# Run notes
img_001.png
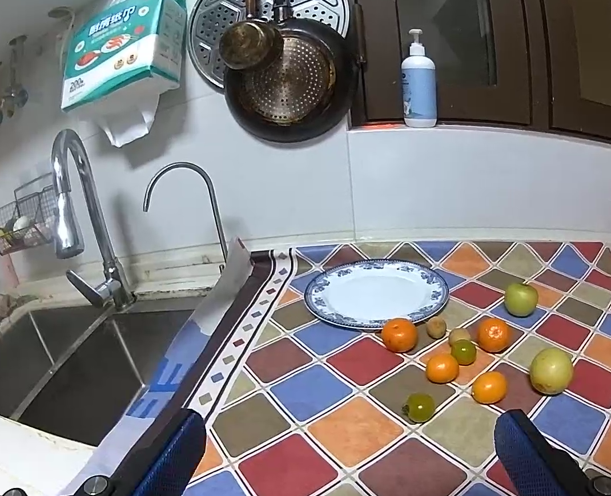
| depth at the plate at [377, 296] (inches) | 20.5 |
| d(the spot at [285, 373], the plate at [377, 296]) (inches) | 8.0 |
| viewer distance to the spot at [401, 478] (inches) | 9.0 |
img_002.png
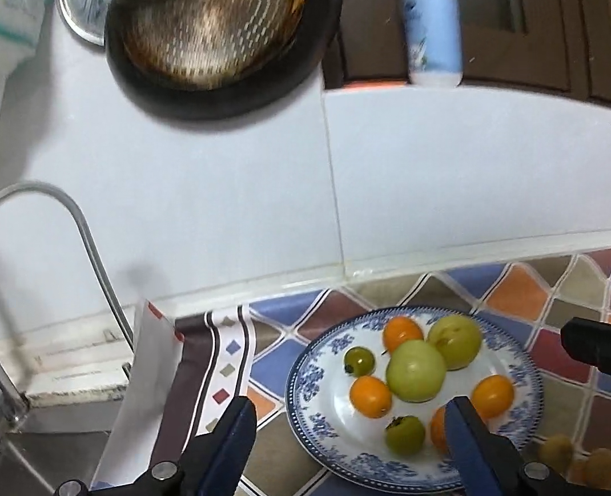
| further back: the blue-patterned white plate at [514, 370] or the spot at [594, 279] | spot at [594, 279] |
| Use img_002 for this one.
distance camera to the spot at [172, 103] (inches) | 11.5 |
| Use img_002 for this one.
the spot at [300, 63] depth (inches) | 11.4 |
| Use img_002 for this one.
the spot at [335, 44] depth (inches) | 14.2 |
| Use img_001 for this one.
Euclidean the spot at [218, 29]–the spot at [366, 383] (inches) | 24.6 |
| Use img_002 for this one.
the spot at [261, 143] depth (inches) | 13.2 |
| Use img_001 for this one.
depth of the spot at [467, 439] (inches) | 9.9 |
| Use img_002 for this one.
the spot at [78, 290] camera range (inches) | 14.8 |
